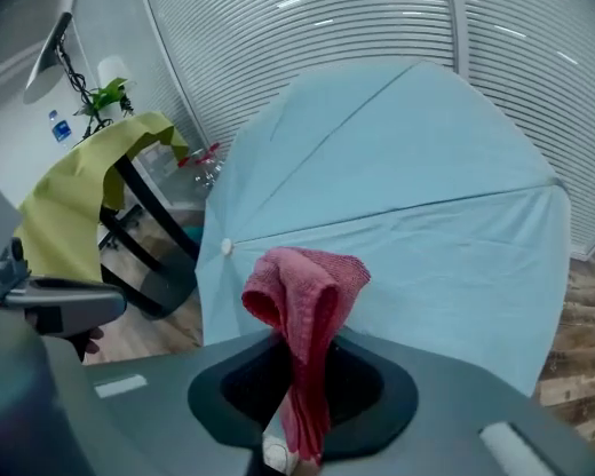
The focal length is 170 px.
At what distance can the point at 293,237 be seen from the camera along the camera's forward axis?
0.17 meters

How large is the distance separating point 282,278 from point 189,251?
1.08 metres

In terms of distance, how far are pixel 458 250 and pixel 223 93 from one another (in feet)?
3.11

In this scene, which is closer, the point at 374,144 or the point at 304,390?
the point at 304,390

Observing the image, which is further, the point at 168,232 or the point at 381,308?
the point at 168,232

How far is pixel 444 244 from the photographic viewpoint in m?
0.11

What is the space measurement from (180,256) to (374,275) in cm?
124.8

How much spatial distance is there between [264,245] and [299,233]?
0.136 ft

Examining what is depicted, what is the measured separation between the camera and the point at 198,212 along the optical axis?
1.42 metres

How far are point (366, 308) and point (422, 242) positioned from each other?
7.2 cm

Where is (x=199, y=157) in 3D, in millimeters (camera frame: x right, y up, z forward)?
(-469, 383, 727)

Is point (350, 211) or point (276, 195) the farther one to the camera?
point (276, 195)

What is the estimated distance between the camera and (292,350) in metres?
0.08

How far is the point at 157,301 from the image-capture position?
0.84 meters

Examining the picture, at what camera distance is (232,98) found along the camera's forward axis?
622 mm

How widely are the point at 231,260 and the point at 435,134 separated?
0.26m

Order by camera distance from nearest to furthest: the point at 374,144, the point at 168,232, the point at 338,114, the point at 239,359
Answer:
the point at 239,359, the point at 374,144, the point at 338,114, the point at 168,232

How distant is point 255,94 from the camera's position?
0.58 meters

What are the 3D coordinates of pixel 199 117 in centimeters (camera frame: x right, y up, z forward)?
(-52.5, 63.7, 74.5)

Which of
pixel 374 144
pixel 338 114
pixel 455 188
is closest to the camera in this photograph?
pixel 455 188

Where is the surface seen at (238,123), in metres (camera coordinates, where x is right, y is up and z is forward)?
(-0.281, 0.537, 0.706)

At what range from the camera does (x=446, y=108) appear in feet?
0.41

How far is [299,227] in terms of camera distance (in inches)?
6.76
